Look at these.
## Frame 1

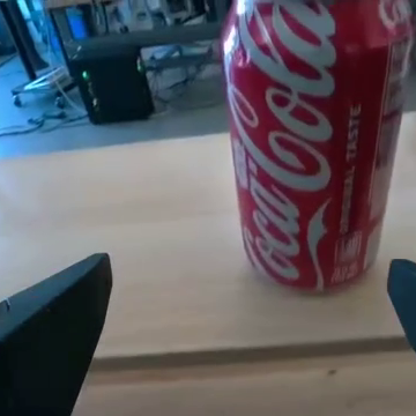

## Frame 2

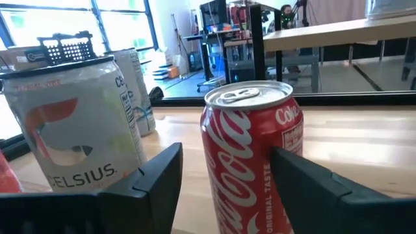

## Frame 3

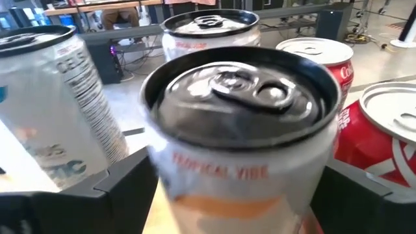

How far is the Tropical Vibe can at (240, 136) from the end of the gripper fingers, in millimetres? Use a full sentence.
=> From the end effector fingertips to the Tropical Vibe can at (240, 136) it is 50 millimetres.
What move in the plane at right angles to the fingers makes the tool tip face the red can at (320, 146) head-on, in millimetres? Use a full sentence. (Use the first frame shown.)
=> Getting the TCP in line with the red can at (320, 146) takes 21 millimetres right and 31 millimetres up.
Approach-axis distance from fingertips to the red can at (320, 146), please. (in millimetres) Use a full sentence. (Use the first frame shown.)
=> The along-axis distance from the fingertips to the red can at (320, 146) works out to 27 millimetres.
